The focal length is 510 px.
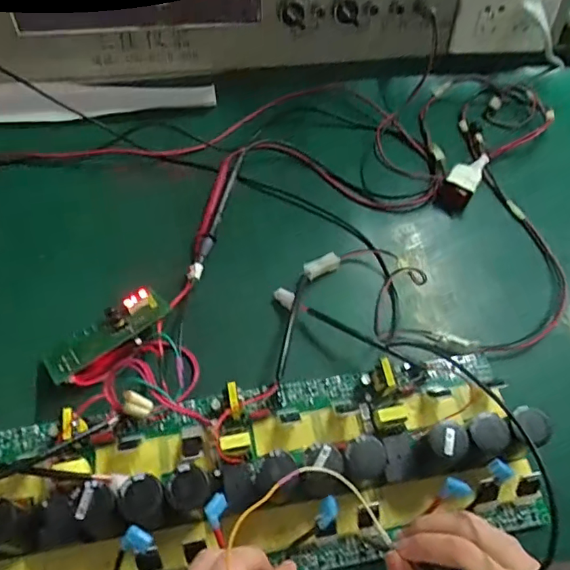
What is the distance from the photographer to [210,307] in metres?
0.460

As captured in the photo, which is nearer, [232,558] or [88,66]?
[232,558]

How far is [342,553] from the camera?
35.9 cm

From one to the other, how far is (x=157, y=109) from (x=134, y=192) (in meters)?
0.106

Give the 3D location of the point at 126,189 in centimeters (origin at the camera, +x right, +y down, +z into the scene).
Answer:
(-17.2, -10.3, 55.2)

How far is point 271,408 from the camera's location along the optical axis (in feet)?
1.330

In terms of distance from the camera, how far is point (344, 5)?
0.537 metres

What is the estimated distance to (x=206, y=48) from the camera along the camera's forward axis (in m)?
0.566

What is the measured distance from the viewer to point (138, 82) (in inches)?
22.81

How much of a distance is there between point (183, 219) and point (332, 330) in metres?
0.213

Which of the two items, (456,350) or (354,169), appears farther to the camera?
(354,169)

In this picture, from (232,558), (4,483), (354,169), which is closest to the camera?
(232,558)

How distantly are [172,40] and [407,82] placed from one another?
26.6 centimetres

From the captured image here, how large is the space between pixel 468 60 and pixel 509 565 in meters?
0.587

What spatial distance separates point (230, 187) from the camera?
504mm

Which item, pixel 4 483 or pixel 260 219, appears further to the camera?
pixel 260 219

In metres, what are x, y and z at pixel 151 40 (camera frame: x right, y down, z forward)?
(-0.144, -0.265, 0.555)

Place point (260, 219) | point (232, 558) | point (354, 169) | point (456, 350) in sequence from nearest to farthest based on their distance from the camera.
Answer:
point (232, 558), point (456, 350), point (260, 219), point (354, 169)

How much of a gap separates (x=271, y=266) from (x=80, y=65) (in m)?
0.318

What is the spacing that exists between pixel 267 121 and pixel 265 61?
0.212 ft

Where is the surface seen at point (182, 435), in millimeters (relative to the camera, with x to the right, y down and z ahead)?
(-80, 118, 396)

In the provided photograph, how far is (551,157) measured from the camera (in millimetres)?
621

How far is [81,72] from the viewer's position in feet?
1.843
